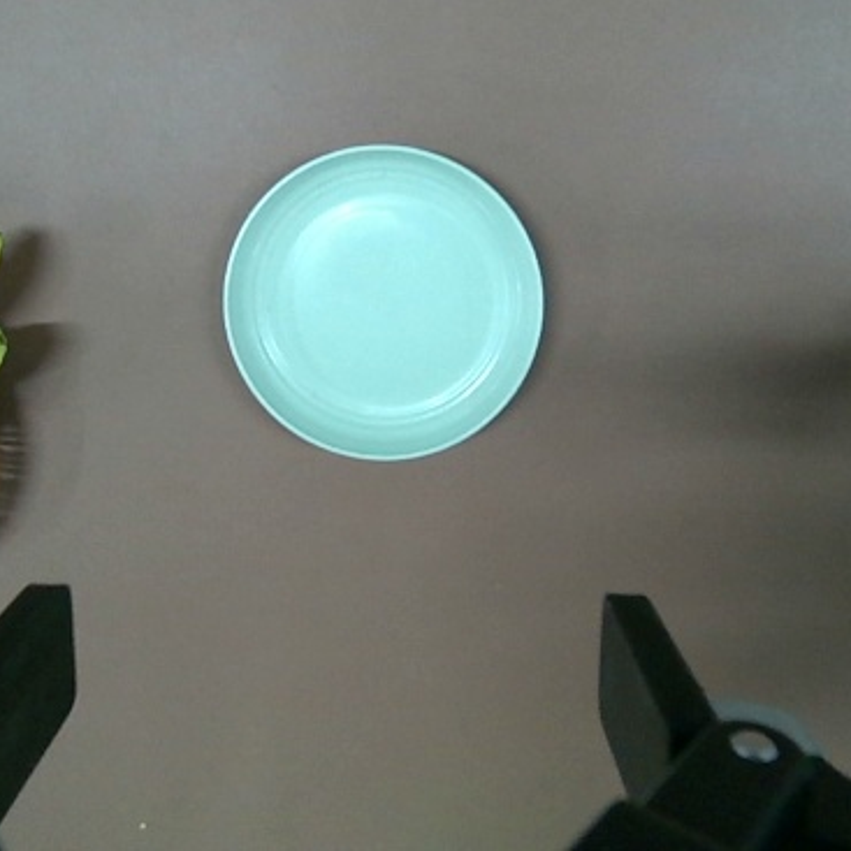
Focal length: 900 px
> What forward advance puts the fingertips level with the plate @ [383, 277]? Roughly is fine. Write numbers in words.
Forty-two centimetres.
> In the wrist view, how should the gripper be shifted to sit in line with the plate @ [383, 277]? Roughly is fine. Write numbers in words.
Right: zero centimetres, up: four centimetres.
